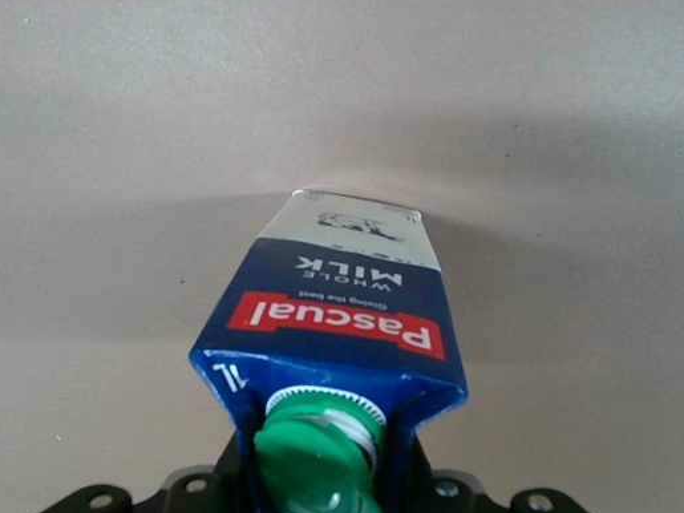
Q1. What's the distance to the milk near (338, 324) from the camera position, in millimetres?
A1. 142 mm

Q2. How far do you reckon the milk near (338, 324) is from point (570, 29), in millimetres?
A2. 224 mm

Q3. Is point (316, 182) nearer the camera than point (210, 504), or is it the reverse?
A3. point (210, 504)

